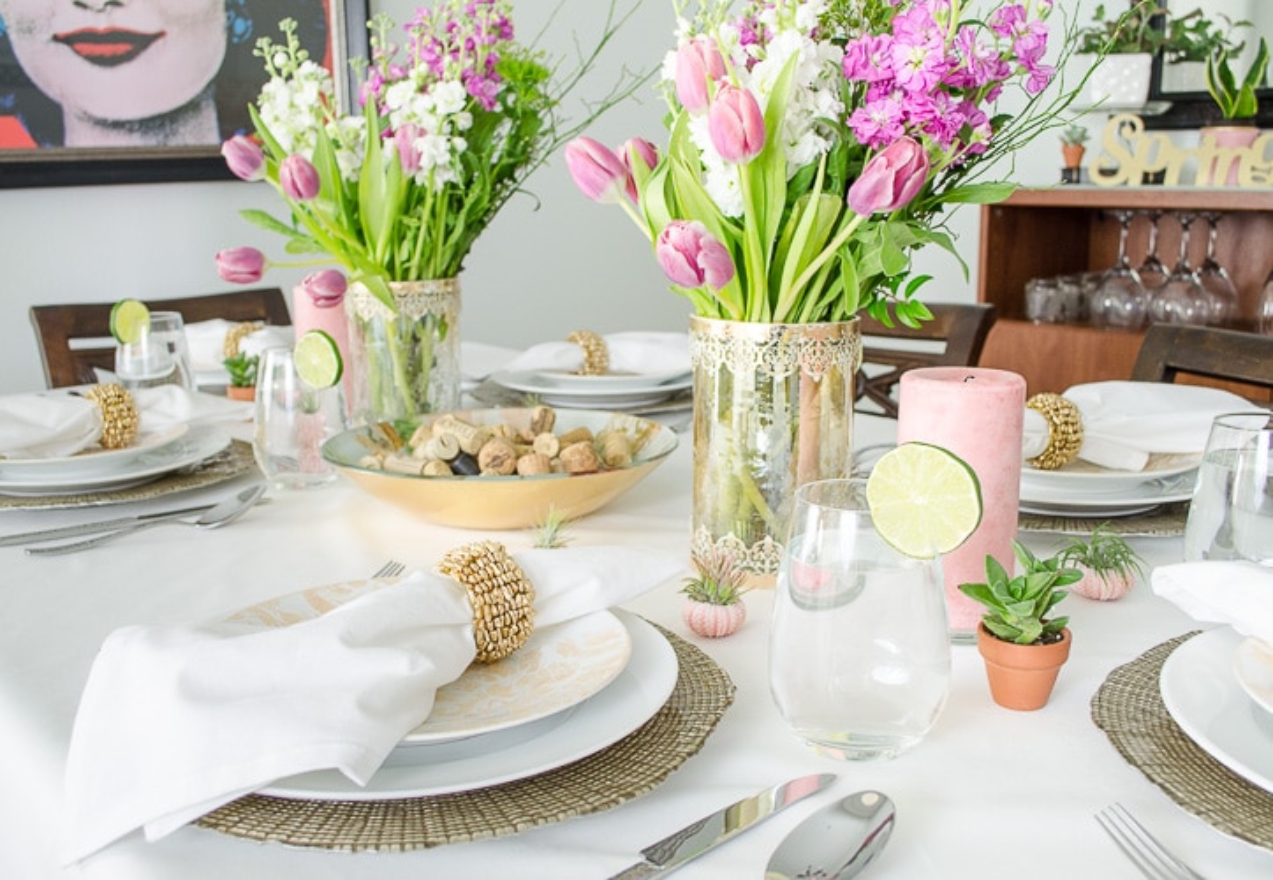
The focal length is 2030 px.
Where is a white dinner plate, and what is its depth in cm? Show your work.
Pixel: (520, 752)
Opposite edges: (266, 794), (675, 678)
Size in pixels = √((675 - 266)² + (794 - 678)²) = 425 px
True size ≈ 21.1 cm
Distance from the camera = focal length · true size / size in pixels = 2030 · 21.1 / 425 = 100.8 cm
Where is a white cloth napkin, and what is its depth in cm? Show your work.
Pixel: (289, 690)
Opposite edges: (67, 775), (664, 553)
Size in pixels = √((664 - 67)² + (775 - 553)²) = 637 px
True size ≈ 30.8 cm
Distance from the camera = focal length · true size / size in pixels = 2030 · 30.8 / 637 = 98.2 cm
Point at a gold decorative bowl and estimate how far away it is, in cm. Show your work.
Pixel: (506, 490)
Opposite edges: (354, 483), (675, 447)
Size in pixels = √((675 - 354)² + (483 - 447)²) = 323 px
True size ≈ 23.4 cm
Distance from the camera = focal length · true size / size in pixels = 2030 · 23.4 / 323 = 147.1 cm
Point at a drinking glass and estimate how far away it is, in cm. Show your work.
Pixel: (854, 630)
Opposite edges: (830, 483), (875, 757)
Size in pixels = √((875 - 830)² + (757 - 483)²) = 278 px
True size ≈ 13.7 cm
Distance from the camera = focal length · true size / size in pixels = 2030 · 13.7 / 278 = 100.0 cm
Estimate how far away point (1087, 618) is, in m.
1.26
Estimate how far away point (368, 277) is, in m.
1.70
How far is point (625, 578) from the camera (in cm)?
114.4
